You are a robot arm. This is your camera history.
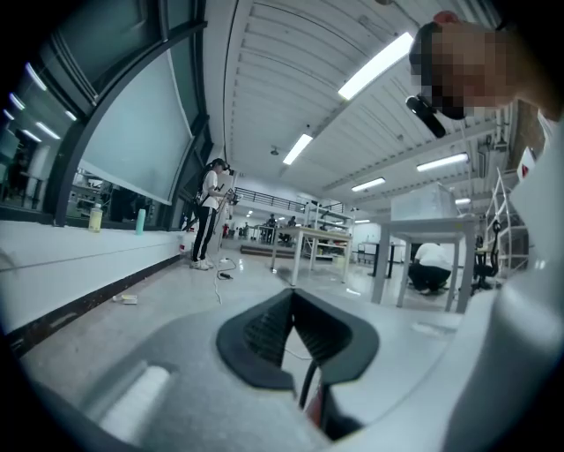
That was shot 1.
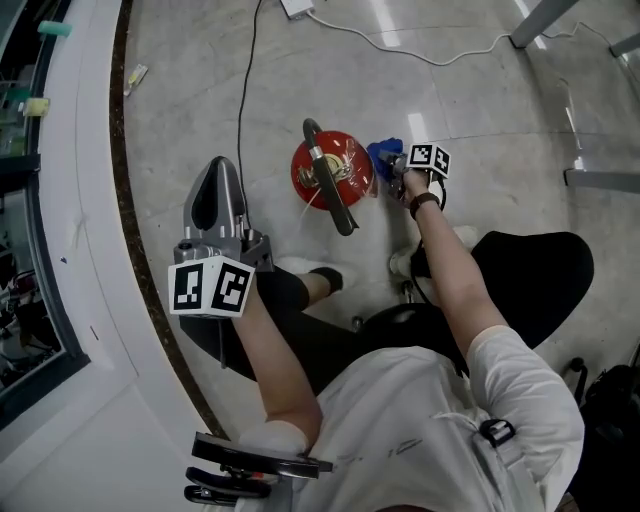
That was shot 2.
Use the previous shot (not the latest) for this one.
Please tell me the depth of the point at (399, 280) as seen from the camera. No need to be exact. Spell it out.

two hundred ten centimetres

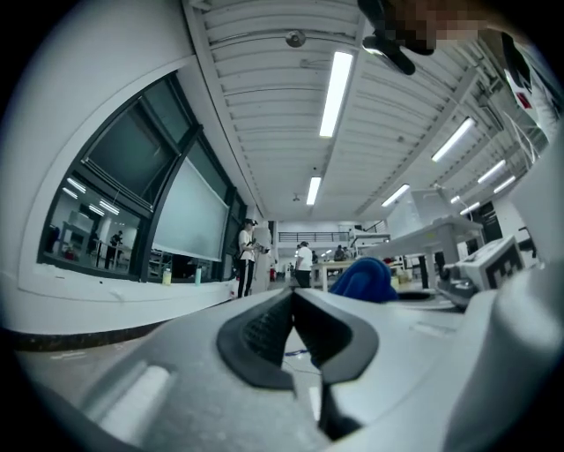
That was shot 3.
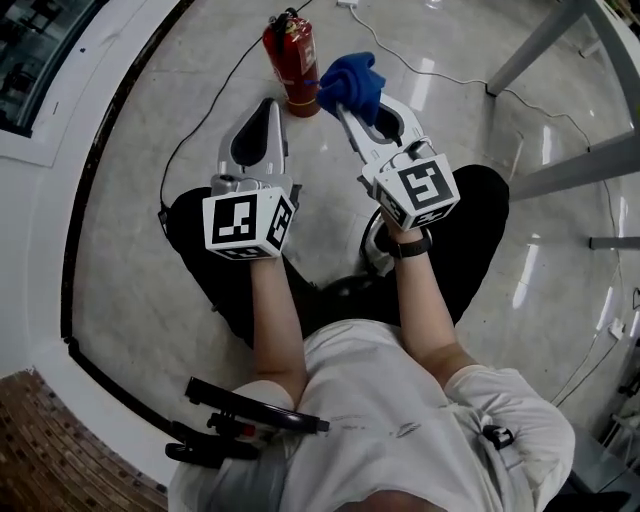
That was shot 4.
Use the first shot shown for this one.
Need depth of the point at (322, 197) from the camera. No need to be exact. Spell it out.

four hundred ninety-three centimetres

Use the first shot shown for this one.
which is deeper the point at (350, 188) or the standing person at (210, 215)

the point at (350, 188)

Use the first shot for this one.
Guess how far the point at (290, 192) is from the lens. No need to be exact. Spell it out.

five hundred sixty-four centimetres

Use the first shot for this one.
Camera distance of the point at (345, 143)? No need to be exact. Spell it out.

two hundred fifty-two centimetres

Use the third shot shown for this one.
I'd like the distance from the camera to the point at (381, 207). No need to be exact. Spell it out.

three hundred ninety-nine centimetres

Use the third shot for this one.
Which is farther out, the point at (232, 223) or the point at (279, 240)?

the point at (279, 240)

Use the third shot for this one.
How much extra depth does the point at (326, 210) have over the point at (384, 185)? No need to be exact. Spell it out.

one hundred fifty-three centimetres

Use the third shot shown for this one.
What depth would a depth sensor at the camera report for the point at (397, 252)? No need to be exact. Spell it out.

fifty-nine centimetres

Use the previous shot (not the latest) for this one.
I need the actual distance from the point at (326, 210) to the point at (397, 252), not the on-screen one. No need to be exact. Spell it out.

four hundred seventeen centimetres

